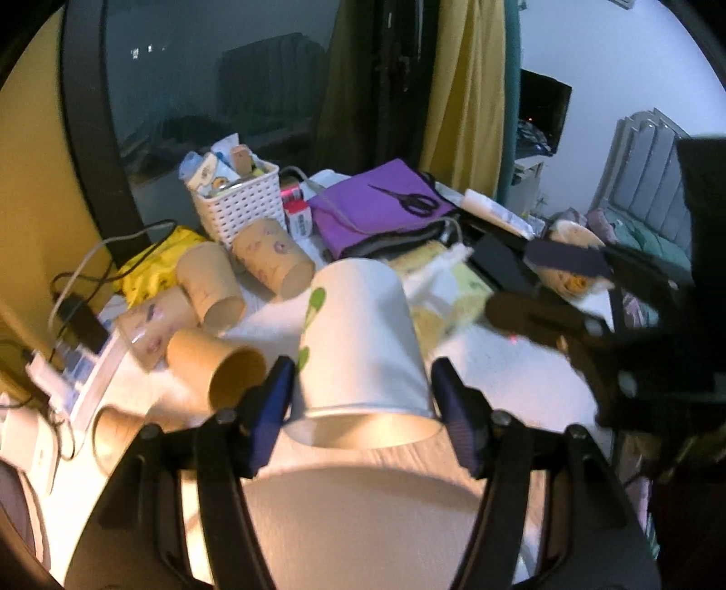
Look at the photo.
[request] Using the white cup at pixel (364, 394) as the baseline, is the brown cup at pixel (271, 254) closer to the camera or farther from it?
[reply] farther
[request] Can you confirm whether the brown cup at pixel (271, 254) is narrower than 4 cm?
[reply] No
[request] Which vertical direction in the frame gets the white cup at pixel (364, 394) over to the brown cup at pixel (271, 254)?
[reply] up
